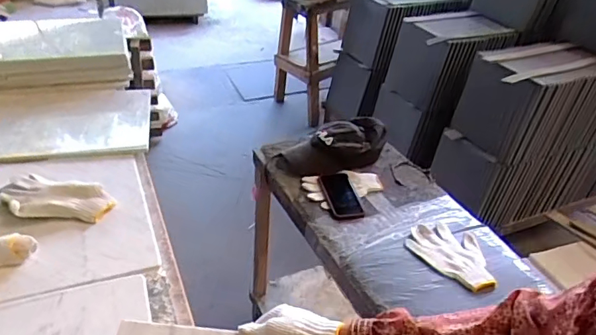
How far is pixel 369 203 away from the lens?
1109mm

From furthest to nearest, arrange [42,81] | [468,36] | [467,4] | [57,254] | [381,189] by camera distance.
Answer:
[467,4]
[468,36]
[42,81]
[381,189]
[57,254]

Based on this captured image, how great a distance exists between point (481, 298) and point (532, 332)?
48.3 centimetres

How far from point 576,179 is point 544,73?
60.5cm

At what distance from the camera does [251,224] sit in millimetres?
2247

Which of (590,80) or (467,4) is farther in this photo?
(467,4)

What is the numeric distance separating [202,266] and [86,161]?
34.92 inches

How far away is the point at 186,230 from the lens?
2092 millimetres

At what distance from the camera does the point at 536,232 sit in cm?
211.4

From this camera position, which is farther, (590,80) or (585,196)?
(585,196)

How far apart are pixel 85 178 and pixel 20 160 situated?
0.141 m

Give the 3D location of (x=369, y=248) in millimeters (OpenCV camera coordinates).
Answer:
(147, 165, 991)

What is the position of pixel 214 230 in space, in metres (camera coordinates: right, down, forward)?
(-0.367, 0.279, 2.145)

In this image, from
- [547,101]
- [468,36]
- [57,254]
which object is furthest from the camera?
[468,36]

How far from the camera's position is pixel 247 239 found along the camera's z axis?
6.981ft

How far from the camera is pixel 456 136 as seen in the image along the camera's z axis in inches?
74.82

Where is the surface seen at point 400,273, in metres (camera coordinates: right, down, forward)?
(0.196, 0.204, 0.930)

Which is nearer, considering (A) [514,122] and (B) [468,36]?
(A) [514,122]

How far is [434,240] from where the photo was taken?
1002 mm

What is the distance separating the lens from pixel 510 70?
1.670 m

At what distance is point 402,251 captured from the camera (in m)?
0.978

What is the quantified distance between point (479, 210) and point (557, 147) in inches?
14.84

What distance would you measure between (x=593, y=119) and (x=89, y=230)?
5.943ft
